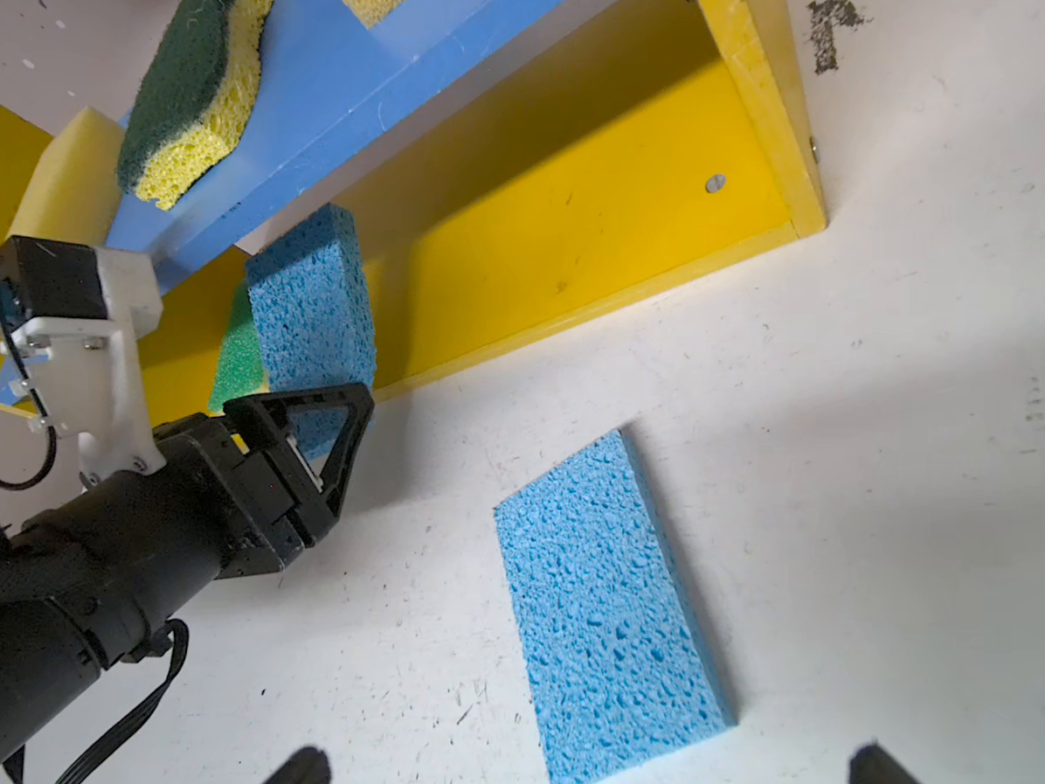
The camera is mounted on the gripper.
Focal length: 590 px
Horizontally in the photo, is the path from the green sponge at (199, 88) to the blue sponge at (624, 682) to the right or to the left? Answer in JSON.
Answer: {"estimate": "right"}
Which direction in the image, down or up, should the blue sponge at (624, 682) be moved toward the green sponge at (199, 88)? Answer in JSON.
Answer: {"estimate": "up"}
